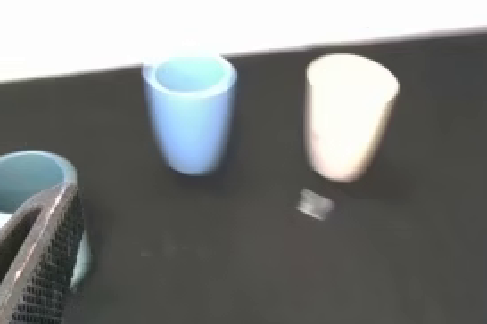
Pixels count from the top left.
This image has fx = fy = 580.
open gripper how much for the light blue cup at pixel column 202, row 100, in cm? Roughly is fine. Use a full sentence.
The width of the light blue cup at pixel column 202, row 100 is 7 cm.
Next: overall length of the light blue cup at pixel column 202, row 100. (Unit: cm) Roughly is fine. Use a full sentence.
A ruler laid along the light blue cup at pixel column 202, row 100 would read about 11 cm.
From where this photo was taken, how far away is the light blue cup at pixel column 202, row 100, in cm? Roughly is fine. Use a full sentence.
The camera is separated from the light blue cup at pixel column 202, row 100 by 50 cm.
